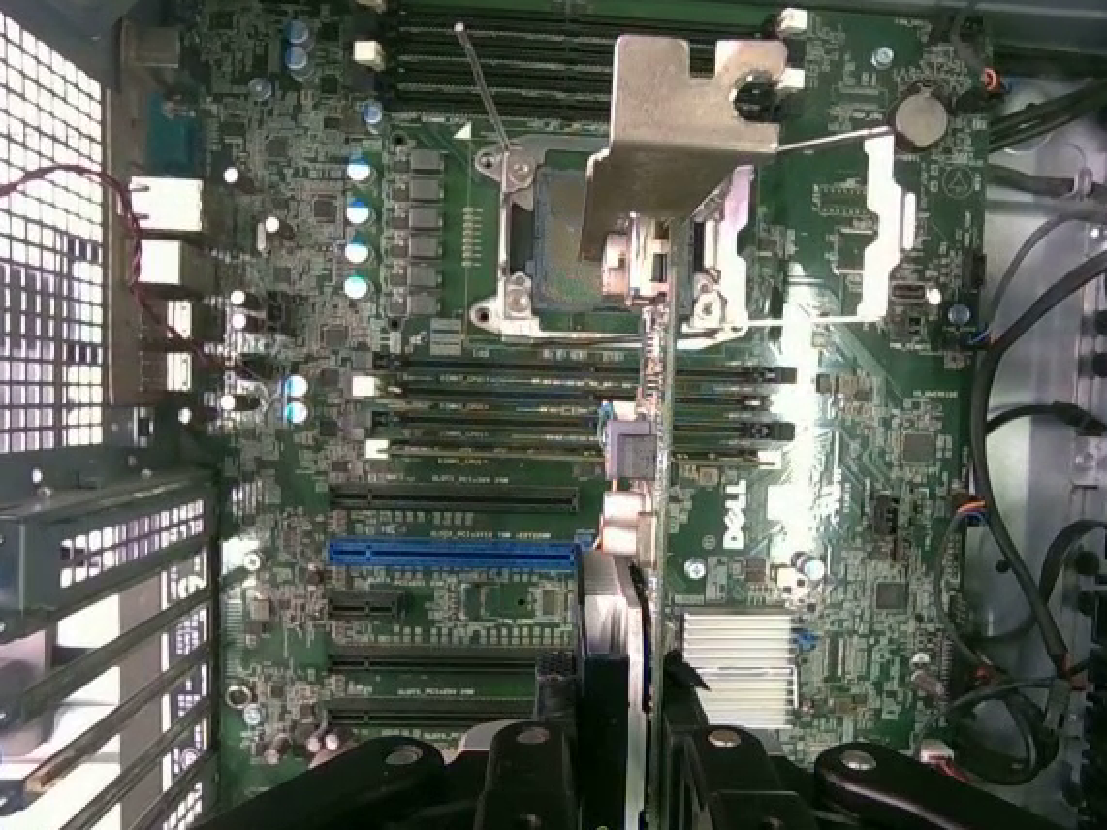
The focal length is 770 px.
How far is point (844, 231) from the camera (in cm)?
28.7
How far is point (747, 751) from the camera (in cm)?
10.4
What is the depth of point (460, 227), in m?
0.278
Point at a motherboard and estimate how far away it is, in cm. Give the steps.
Pixel: (423, 419)
Opposite edges: (227, 386), (966, 386)
Size in the image = 966 - 227 = 739 px
Physical size: about 27.8 cm
Distance from the camera = focal length * physical size / size in the image = 770 * 27.8 / 739 = 29.0 cm
